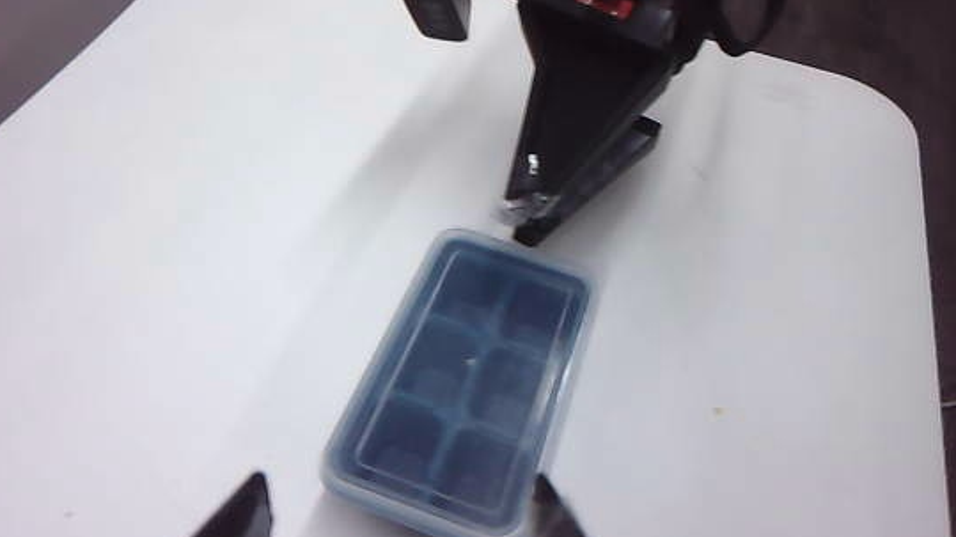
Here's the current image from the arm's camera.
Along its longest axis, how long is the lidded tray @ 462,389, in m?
0.107m
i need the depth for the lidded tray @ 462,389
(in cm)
28.3cm
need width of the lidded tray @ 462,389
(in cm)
6.6cm
